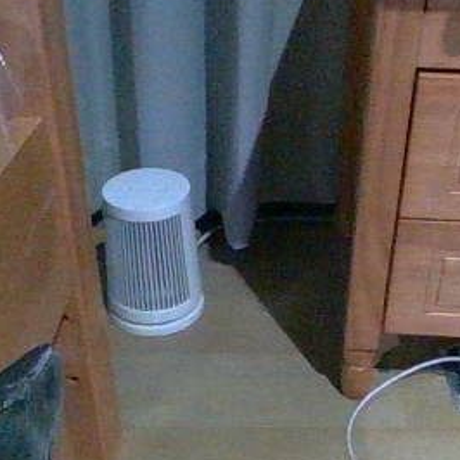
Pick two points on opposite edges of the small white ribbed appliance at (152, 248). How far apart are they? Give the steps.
True span ≈ 23.0 cm
Endpoints: (148, 168), (157, 334)
Apparent span = √((157 − 148)² + (334 − 168)²) = 166 px
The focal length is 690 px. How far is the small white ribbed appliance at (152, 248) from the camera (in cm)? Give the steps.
Depth = focal length × true span ÷ apparent span = 690 × 23.0 ÷ 166 = 95.6 cm
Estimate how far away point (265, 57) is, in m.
0.952
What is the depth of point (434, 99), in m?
0.615
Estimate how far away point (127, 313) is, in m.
0.959
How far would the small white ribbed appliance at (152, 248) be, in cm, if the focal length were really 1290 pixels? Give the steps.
Depth = focal length × true span ÷ apparent span = 1290 × 23.0 ÷ 166 = 178.7 cm
